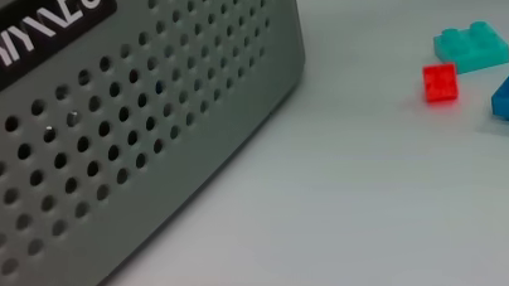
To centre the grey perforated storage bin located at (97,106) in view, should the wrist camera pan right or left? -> left
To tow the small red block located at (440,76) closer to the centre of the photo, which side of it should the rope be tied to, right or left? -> left
